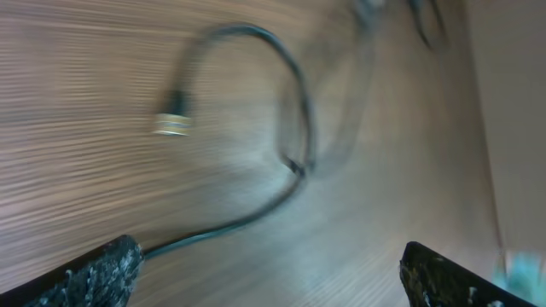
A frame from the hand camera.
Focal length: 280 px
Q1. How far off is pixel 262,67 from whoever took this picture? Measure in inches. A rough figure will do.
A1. Depth: 10 inches.

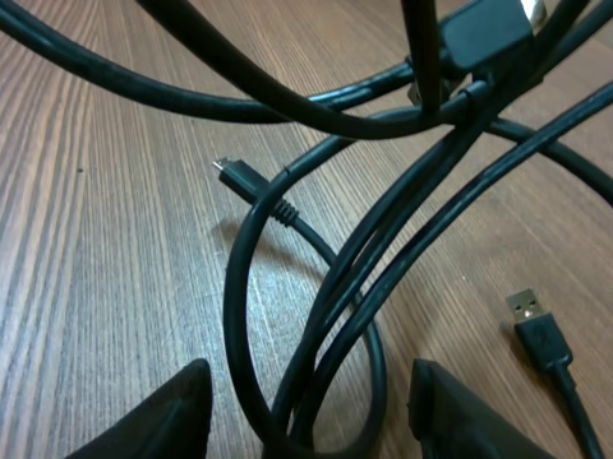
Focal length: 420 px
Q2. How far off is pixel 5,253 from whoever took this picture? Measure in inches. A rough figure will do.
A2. Depth: 7 inches.

